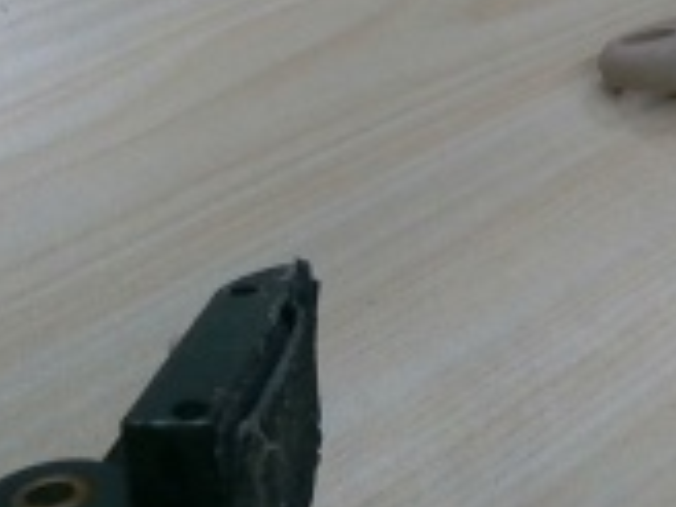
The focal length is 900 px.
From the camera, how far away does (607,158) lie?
198mm

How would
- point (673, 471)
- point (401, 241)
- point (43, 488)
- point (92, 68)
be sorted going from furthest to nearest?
point (92, 68), point (401, 241), point (673, 471), point (43, 488)

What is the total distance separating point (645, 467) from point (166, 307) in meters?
0.09

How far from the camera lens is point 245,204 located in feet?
0.63

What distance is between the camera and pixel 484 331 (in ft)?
0.56

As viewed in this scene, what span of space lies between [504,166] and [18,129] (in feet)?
0.35

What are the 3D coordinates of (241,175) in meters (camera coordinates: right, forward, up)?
(-0.020, 0.196, 0.017)

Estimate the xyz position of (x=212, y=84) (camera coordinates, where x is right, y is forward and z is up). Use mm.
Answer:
(-28, 212, 39)

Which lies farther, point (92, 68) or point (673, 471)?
point (92, 68)

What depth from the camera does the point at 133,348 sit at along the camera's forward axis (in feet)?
0.56

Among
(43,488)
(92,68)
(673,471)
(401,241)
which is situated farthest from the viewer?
(92,68)

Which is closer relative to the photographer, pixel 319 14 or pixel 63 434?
pixel 63 434

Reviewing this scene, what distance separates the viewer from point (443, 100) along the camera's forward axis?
8.22 inches

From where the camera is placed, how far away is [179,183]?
194 millimetres

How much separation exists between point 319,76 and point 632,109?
0.07m

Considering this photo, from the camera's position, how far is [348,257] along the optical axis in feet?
0.60

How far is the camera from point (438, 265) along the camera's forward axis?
7.14 inches

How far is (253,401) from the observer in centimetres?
7.9

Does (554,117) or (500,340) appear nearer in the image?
(500,340)

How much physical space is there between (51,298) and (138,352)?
2.1cm

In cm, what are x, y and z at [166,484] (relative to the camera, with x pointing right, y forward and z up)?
(-1.3, 7.2, -1.8)

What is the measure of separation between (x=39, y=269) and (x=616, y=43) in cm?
13.8

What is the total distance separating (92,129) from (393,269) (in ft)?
0.24
